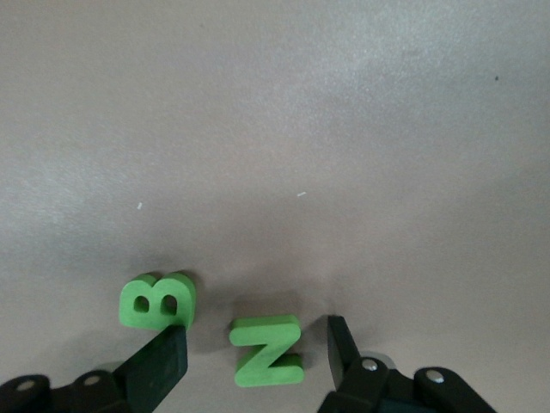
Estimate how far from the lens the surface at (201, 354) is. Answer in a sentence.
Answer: From the lens, the surface at (201, 354) is about 156 mm away.
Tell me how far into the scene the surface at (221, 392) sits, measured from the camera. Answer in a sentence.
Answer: The estimated depth of the surface at (221, 392) from the camera is 159 mm.
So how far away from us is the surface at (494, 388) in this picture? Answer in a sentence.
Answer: From where the picture was taken, the surface at (494, 388) is about 160 mm away.
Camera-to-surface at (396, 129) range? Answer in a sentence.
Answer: The camera is separated from the surface at (396, 129) by 141 mm.
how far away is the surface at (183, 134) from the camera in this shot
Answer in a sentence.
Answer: In camera coordinates, the surface at (183, 134) has a depth of 141 mm.
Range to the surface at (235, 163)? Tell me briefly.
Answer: The surface at (235, 163) is at a depth of 143 mm.
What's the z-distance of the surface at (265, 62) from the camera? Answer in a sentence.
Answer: Relative to the camera, the surface at (265, 62) sits at a depth of 137 mm.
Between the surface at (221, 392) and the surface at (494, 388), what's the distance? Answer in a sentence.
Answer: The distance from the surface at (221, 392) to the surface at (494, 388) is 132 mm.
